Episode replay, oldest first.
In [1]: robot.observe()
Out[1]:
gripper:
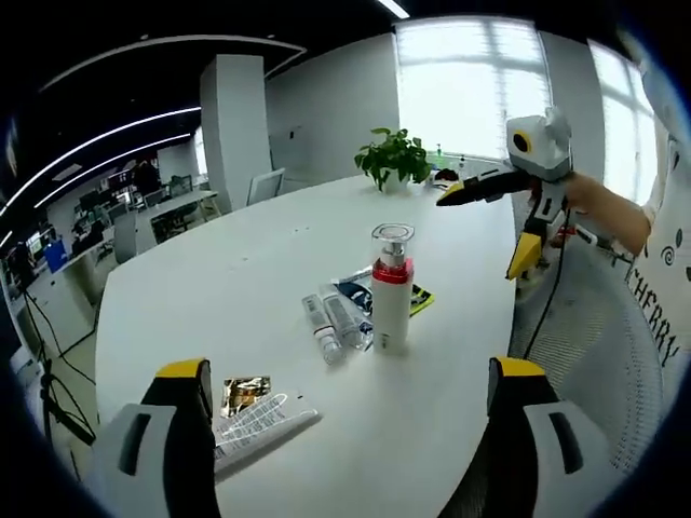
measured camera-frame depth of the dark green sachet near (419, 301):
361 millimetres
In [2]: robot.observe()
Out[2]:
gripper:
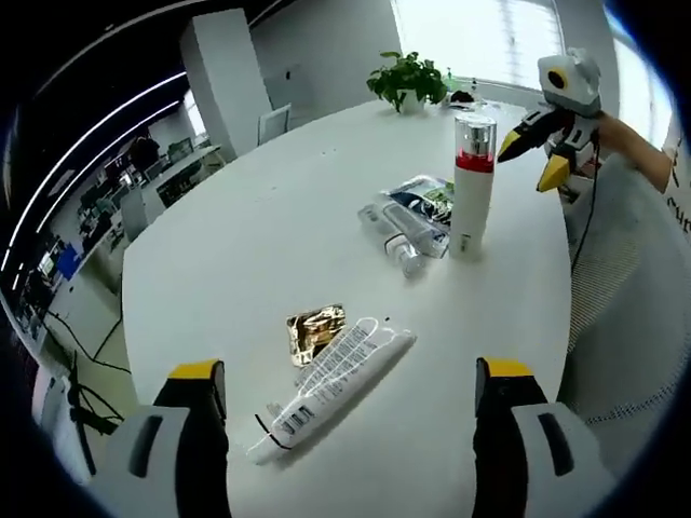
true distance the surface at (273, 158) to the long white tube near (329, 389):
778 millimetres
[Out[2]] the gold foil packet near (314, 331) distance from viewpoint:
227 millimetres
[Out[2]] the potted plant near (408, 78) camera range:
728 millimetres
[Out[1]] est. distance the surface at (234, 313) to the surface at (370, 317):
240 millimetres
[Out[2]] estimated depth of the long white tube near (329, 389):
161 millimetres
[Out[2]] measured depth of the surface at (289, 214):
406 millimetres
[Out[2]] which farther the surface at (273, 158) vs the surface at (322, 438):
the surface at (273, 158)
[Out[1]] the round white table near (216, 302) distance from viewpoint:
391 millimetres
